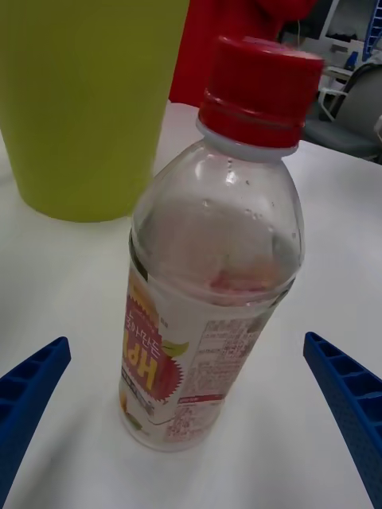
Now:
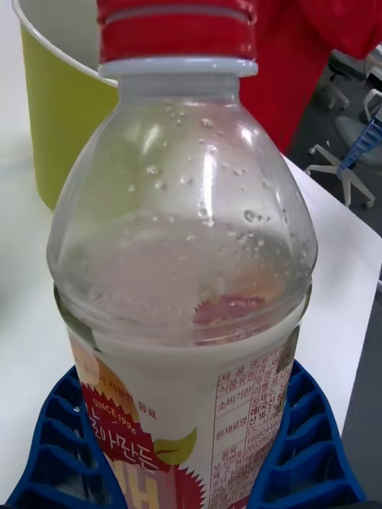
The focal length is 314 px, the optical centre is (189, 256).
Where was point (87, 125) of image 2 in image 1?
[56, 37]
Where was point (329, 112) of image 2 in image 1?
hidden
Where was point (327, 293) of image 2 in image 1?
out of view
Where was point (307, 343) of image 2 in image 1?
out of view
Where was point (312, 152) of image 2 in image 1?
hidden
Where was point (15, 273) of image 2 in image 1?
[12, 283]
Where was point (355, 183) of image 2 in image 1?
hidden
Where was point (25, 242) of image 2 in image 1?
[18, 250]
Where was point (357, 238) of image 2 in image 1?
out of view
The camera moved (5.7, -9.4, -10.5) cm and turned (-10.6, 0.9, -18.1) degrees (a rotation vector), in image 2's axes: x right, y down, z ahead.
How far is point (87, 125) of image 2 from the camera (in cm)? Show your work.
In image 1: (56, 37)
Lens distortion: small
Corrected for the turn = (56, 37) rotated by (10.6, -0.9, 18.1) degrees = (124, -105)
Disparity in y = -105 - 125 = -230 px
Pixels from centre = -105 - 256 = -361 px
Depth = (focal length * move down - pixels from centre * move ahead) / disparity = (314 * (-9.4) - (-361) * (-10.5)) / (-230) = (-2951.6 - 3790.5) / (-230) = -6742.1 / (-230) = 29.3 cm
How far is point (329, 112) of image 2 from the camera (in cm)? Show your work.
In image 1: hidden, so can't triangulate
Depth by eye: about 331.7 cm
